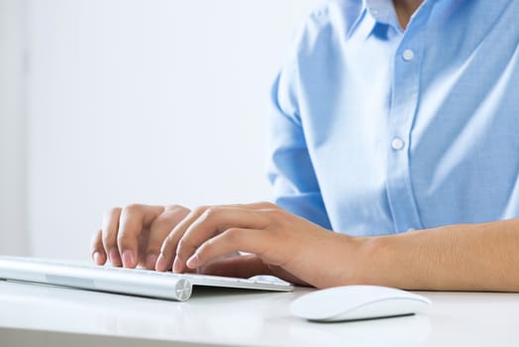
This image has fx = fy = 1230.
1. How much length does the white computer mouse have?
Approx. 0.110 meters.
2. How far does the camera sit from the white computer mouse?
Approx. 0.956 meters.
